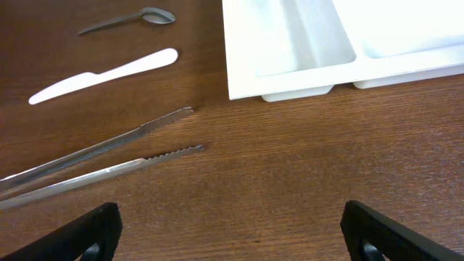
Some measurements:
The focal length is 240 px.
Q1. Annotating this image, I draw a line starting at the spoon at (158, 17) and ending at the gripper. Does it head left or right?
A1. right

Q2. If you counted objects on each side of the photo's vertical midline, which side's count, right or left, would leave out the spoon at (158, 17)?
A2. right

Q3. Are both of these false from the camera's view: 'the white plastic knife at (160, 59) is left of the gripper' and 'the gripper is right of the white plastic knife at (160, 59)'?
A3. no

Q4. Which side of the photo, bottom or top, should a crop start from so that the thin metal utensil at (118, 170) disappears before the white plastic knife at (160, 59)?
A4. bottom

